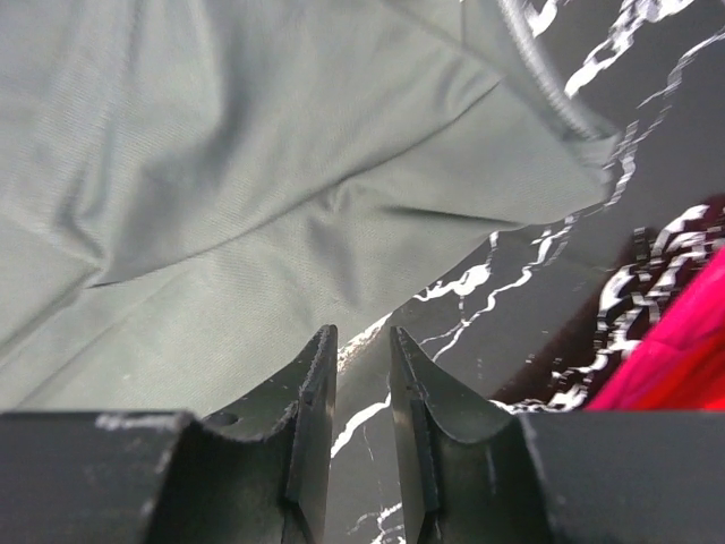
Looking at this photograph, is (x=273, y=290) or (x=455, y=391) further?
(x=273, y=290)

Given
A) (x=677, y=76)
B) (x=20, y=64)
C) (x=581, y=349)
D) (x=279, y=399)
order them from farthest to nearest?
(x=581, y=349) > (x=677, y=76) > (x=20, y=64) > (x=279, y=399)

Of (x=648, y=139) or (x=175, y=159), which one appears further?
(x=648, y=139)

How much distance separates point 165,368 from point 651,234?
26.6 cm

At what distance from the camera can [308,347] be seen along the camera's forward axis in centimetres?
12.1

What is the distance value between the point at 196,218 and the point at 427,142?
110 millimetres

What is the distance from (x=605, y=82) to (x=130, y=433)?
248mm

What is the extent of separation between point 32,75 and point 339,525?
26.8 centimetres

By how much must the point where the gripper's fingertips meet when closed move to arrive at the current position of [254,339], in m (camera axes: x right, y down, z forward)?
(-0.053, 0.011, 0.068)

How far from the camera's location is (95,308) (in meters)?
0.198

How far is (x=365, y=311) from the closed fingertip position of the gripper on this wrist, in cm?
7.5

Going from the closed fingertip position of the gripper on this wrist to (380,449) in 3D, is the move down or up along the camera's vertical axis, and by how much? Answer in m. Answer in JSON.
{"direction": "down", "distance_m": 0.079}

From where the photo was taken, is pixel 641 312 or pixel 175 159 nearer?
pixel 175 159

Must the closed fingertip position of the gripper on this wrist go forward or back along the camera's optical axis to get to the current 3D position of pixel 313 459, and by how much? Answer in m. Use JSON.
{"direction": "back", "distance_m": 0.052}

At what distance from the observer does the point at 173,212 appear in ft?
0.630

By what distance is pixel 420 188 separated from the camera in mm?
210

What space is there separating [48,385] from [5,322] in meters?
0.035

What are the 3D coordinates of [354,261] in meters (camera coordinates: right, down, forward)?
(-0.006, -0.008, 0.214)

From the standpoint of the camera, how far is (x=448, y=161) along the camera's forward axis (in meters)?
0.209

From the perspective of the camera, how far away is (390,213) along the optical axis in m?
0.211

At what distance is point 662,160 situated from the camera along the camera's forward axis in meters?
0.232

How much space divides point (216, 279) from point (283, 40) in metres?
0.107

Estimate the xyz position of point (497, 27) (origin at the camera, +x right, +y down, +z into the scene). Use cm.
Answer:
(5.8, -11.1, 19.6)

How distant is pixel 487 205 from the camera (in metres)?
0.220

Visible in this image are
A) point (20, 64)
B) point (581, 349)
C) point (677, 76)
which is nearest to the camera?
point (20, 64)

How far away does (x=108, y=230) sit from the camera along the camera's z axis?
0.189 m

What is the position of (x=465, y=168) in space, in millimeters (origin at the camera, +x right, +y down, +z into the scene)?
(47, -52, 212)
